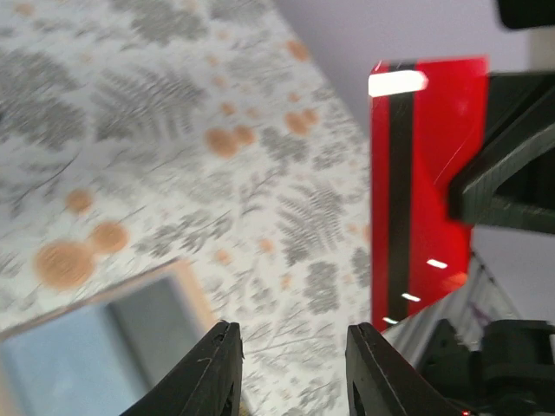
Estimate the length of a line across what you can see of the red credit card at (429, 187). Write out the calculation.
True span ≈ 8.2 cm
Endpoints: (428, 61), (430, 304)
Span in the image = √((430 − 428)² + (304 − 61)²) = 243 px
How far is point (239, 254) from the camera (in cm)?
38.5
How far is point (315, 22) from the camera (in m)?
0.70
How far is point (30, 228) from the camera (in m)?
0.28
